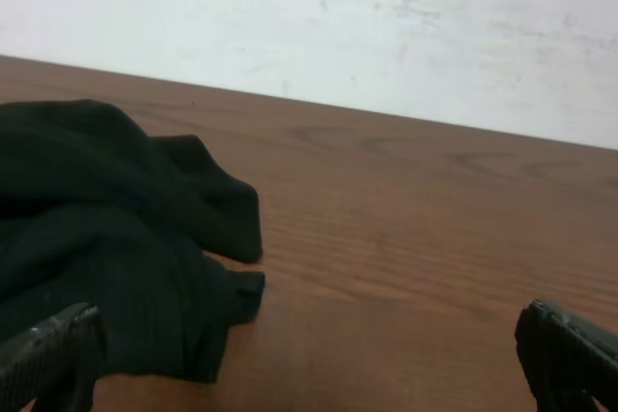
Input: remaining end effector advance to the black garment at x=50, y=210? (in centimeters) Round it.
Output: 17 cm
Input: Is the black garment leftward or rightward of the gripper?
Output: left
